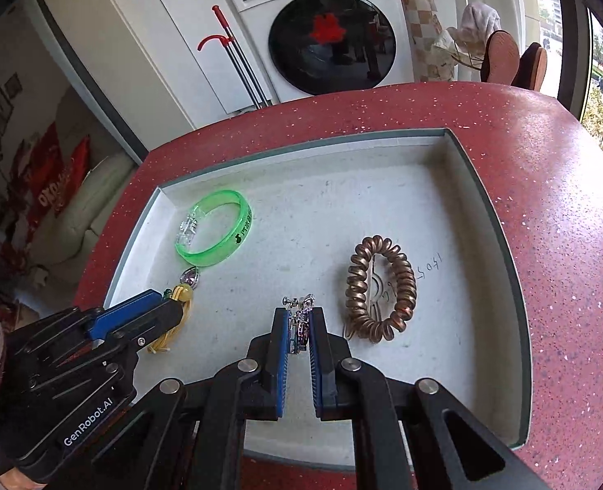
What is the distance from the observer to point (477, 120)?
0.680 ft

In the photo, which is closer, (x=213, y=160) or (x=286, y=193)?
(x=286, y=193)

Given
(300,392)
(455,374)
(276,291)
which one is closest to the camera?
(455,374)

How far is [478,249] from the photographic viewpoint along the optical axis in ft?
0.430

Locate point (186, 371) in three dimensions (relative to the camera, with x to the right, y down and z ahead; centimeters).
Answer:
(-8.2, 8.9, 15.1)

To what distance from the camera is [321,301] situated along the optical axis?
0.153 m

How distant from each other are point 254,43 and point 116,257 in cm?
95.7

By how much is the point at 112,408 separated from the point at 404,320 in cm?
14.7

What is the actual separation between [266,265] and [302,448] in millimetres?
124

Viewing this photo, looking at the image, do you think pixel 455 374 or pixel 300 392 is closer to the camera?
pixel 455 374

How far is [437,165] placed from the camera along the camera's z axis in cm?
18.3

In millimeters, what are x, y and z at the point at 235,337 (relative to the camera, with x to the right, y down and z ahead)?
(-43, 61, 156)

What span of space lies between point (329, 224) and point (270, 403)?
0.139m

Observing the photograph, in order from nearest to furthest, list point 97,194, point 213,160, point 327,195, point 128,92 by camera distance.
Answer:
point 327,195 < point 213,160 < point 128,92 < point 97,194

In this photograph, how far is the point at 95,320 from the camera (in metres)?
0.118

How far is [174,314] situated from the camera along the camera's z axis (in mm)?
143

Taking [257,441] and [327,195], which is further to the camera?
[327,195]

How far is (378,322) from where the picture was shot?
0.417ft

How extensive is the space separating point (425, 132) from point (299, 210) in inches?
4.74

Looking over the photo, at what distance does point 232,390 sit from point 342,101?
0.340 metres

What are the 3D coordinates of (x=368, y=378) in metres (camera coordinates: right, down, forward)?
(0.021, 0.040, 0.067)

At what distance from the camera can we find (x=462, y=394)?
0.317 feet

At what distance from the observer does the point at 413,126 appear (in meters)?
0.227
